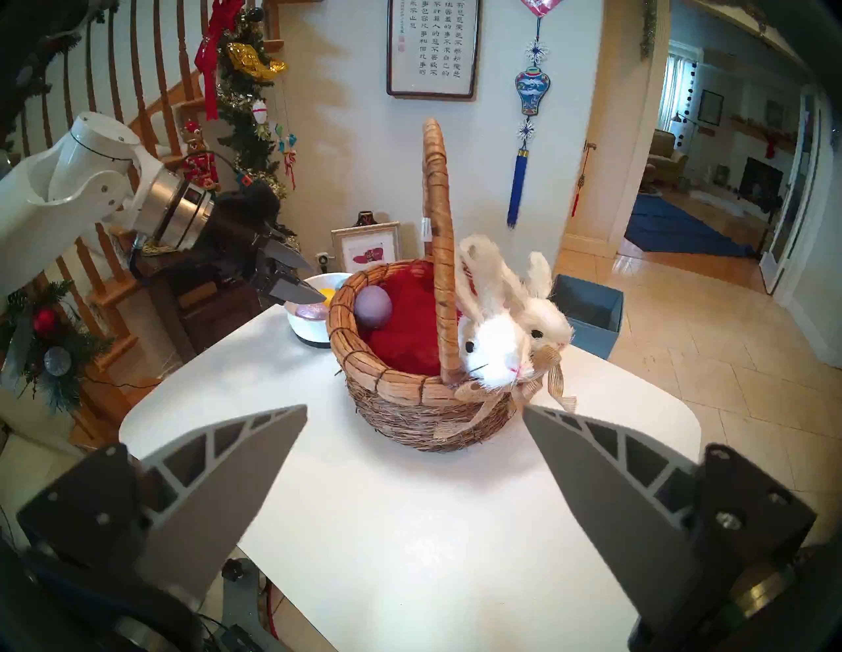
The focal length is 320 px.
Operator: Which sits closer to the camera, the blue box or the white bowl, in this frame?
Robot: The white bowl
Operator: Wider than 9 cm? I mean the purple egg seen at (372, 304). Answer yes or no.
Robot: No
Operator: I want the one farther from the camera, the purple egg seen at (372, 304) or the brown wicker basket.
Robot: The purple egg
